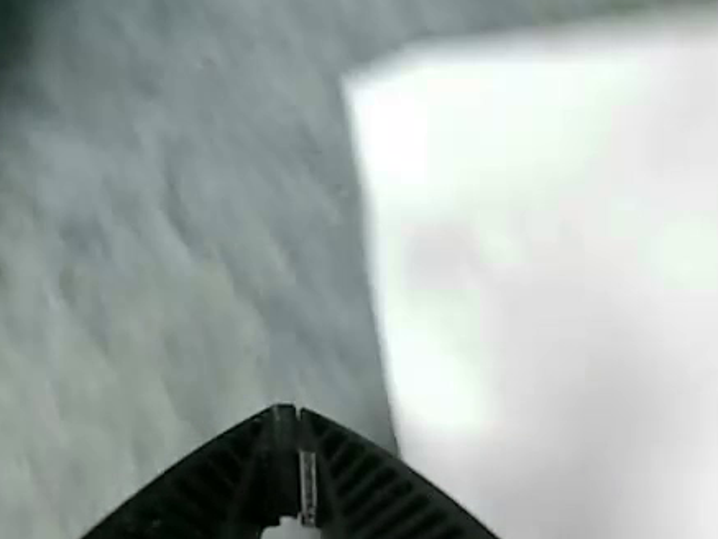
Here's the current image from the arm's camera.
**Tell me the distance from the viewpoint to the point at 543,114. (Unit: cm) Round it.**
~17 cm.

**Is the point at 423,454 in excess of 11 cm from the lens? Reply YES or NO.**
YES.

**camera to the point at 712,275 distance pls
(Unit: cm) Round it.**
~18 cm.

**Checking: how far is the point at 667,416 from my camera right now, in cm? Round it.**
~19 cm.

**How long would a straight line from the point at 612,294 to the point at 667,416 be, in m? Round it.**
~0.04 m.

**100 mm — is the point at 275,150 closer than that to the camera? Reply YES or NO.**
NO.

